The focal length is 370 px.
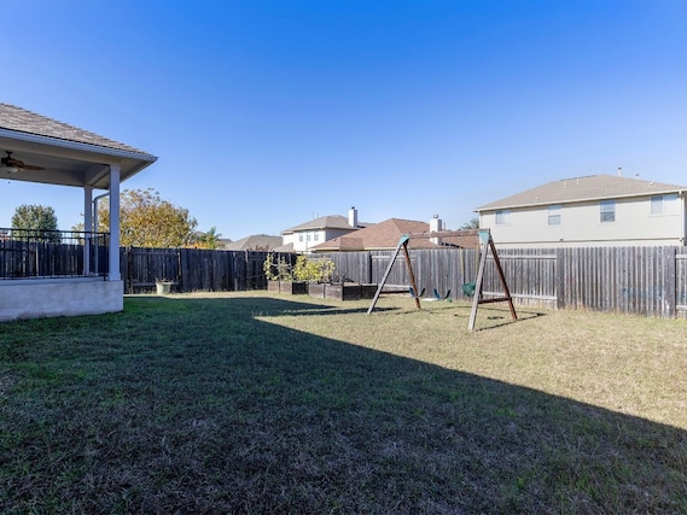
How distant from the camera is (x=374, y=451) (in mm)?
2260

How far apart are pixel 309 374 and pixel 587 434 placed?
238cm

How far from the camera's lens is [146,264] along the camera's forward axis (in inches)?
507

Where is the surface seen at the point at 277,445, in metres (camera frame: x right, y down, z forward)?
(-0.42, 1.18, 2.28)

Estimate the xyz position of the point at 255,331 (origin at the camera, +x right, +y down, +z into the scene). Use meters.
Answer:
(-1.44, 1.20, 5.93)

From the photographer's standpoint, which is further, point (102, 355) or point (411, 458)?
point (102, 355)

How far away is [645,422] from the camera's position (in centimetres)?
282

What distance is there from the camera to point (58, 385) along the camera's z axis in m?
3.18

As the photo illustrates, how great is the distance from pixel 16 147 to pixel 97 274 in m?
2.66

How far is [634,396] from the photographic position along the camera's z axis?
11.1ft

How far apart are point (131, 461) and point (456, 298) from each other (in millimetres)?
10336

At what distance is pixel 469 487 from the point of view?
193cm

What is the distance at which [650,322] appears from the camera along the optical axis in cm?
744

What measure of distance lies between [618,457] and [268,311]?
682 centimetres

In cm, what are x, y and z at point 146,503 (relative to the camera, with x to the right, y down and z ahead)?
(-93, 116, 170)

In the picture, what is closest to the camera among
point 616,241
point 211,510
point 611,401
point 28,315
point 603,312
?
point 211,510

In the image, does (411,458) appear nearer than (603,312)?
Yes

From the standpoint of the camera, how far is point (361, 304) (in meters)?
9.96

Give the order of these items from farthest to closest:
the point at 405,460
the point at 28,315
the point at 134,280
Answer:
the point at 134,280, the point at 28,315, the point at 405,460

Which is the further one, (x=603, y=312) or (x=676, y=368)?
(x=603, y=312)

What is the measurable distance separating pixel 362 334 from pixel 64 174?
8.01 metres

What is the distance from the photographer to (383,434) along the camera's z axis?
8.21 ft

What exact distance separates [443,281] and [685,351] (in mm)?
6883
